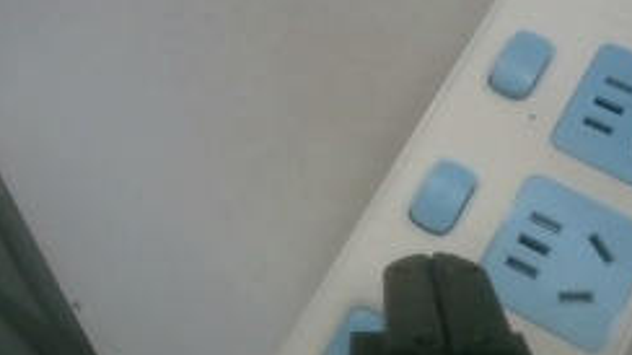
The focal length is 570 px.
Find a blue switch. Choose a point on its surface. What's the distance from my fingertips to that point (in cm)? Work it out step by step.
Where the fingertips would meet: at (424, 294), depth ≈ 11.2 cm
Blue switch: at (524, 60), depth ≈ 14.5 cm
Forward = object depth - fingertip depth = 14.5 - 11.2 = 3.3 cm
Right of the fingertips ≈ 2.8 cm
Down from the fingertips ≈ -5.8 cm
Distance = sqrt(forward^2 + right^2 + down^2) = sqrt(3.3^2 + 2.8^2 + (-5.8)^2) = 7.2 cm
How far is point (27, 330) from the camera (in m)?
0.23
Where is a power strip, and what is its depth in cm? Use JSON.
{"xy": [547, 180], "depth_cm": 13.9}
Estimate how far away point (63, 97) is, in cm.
19.0
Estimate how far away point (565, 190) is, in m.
0.14
